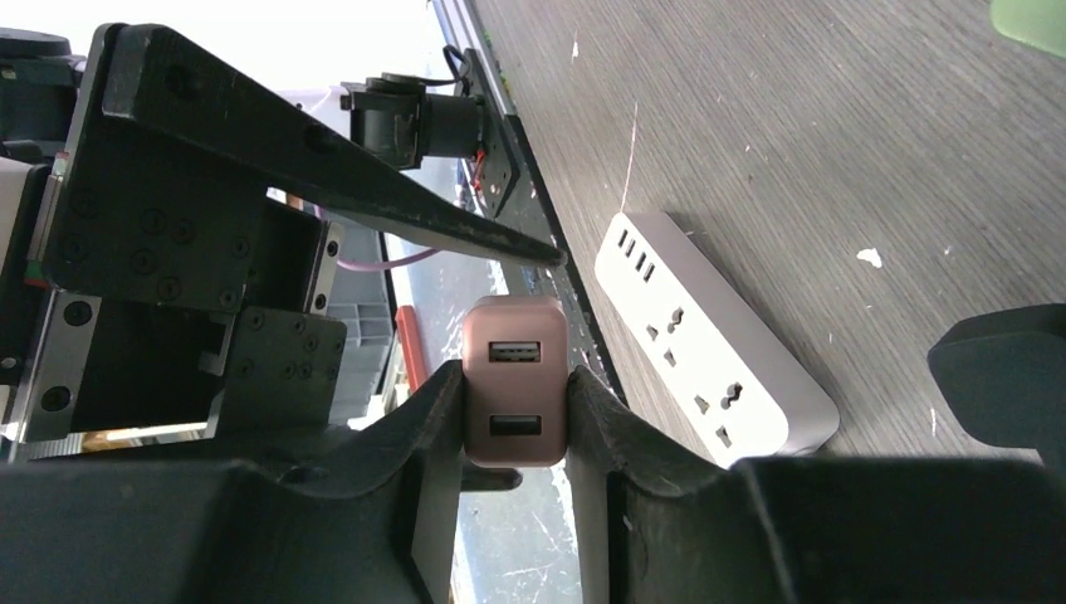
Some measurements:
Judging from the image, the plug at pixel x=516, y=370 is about 41 mm long.
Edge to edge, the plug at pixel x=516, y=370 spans 24 mm.
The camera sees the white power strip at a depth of 228 mm.
